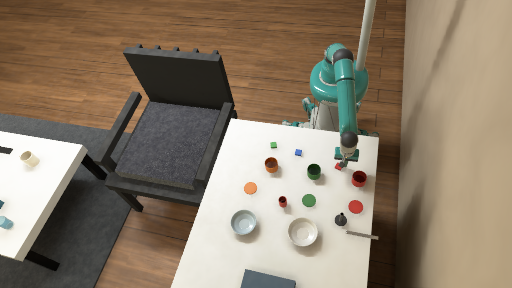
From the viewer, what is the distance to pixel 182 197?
2223 mm

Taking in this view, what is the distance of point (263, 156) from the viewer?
1.87 m

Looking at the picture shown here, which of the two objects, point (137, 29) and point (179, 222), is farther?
point (137, 29)

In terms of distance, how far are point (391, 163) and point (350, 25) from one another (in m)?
1.69

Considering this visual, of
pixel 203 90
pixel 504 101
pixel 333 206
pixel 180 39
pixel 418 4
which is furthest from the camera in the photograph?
pixel 180 39

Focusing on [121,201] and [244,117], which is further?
[244,117]

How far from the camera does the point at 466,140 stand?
52.20 inches

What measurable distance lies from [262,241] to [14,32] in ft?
14.81

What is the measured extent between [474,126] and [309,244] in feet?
2.64

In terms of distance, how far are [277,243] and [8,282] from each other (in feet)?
7.25

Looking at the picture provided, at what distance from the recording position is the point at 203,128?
7.900 feet

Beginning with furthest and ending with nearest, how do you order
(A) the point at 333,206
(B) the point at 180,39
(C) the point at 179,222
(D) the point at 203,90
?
(B) the point at 180,39 → (C) the point at 179,222 → (D) the point at 203,90 → (A) the point at 333,206

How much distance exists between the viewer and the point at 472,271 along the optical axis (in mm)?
1103

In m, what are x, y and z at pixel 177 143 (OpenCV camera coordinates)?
(-0.534, -0.003, 2.365)

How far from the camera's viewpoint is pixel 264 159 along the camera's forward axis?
6.095 feet

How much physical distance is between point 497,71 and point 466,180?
0.39 m

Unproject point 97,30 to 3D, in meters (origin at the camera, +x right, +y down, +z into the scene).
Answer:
(-1.901, -1.361, 4.172)

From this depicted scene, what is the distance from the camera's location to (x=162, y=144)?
237.6cm

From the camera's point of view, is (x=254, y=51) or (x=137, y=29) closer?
(x=254, y=51)

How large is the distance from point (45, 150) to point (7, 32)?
108.26 inches

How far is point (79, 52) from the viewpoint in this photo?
3.98m

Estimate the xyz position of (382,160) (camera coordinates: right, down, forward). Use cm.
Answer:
(99.9, 13.0, 274.7)

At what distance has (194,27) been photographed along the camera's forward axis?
13.029 ft
